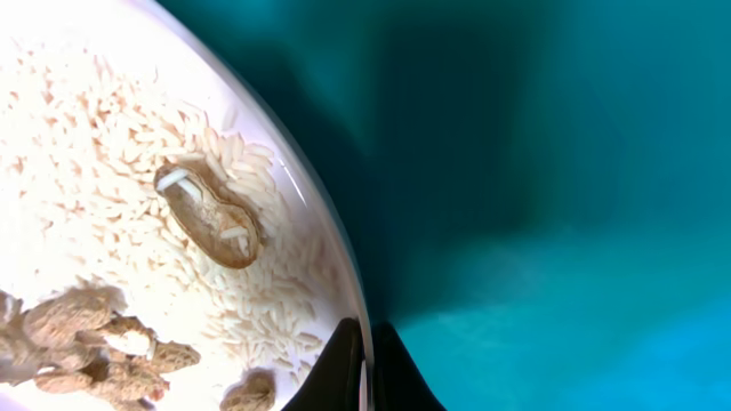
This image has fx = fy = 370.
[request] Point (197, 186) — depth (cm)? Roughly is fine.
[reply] About 8cm
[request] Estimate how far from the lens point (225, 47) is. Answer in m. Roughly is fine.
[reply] About 0.08m
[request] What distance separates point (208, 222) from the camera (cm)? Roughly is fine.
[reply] About 9cm
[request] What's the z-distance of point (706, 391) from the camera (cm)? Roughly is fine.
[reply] About 9cm
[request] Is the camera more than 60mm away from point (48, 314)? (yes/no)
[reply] Yes
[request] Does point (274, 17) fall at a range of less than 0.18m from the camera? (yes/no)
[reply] Yes
